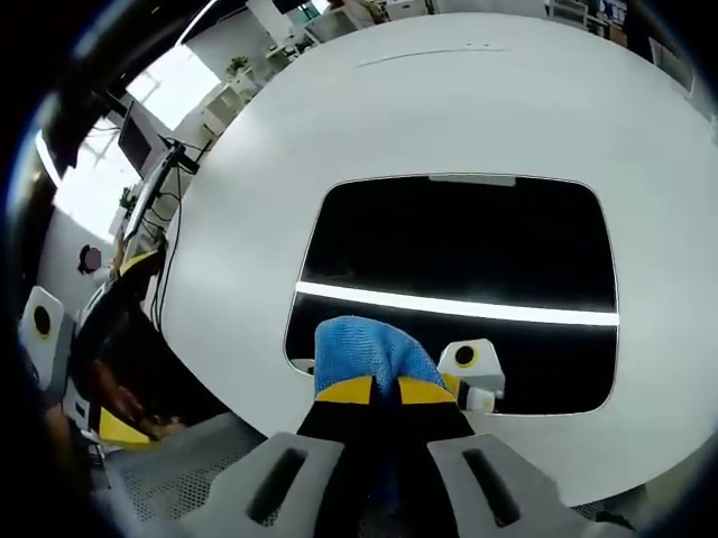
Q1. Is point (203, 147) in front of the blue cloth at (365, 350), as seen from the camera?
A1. nope

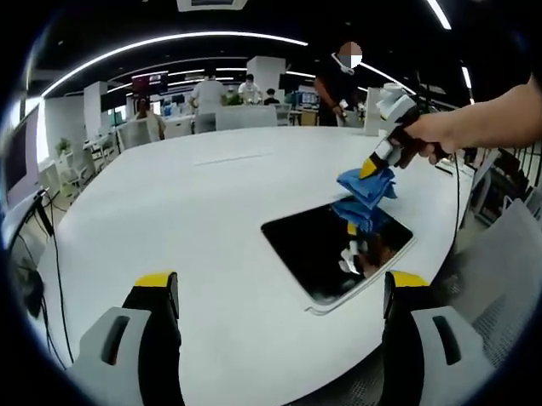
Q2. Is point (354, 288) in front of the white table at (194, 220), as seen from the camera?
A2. yep

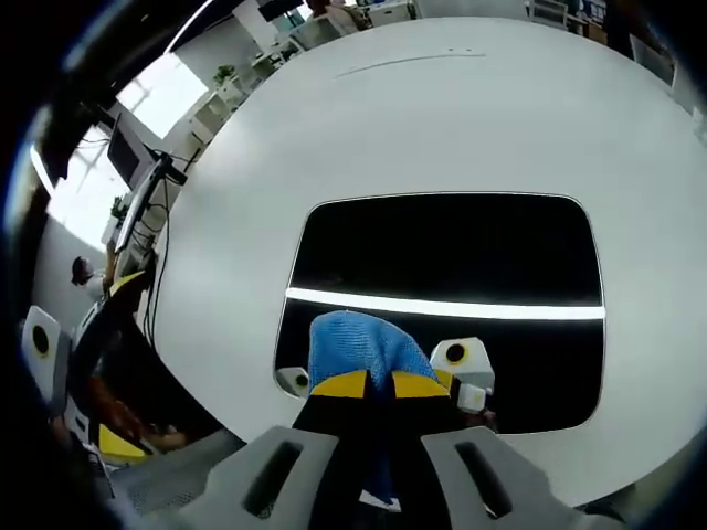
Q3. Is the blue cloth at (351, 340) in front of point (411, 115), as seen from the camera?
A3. yep

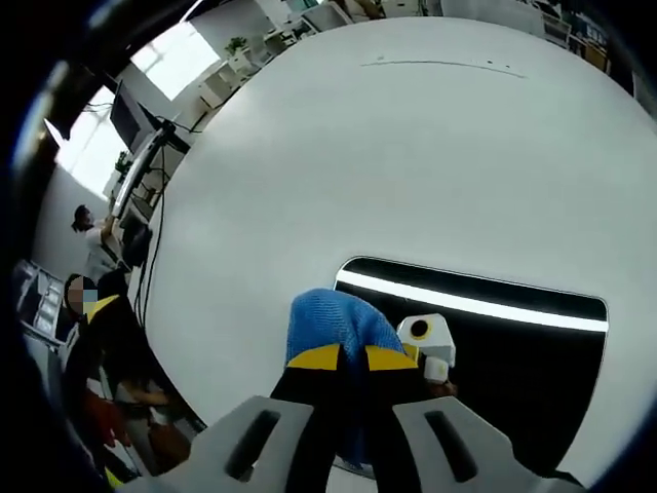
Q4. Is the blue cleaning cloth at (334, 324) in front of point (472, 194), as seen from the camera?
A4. yep

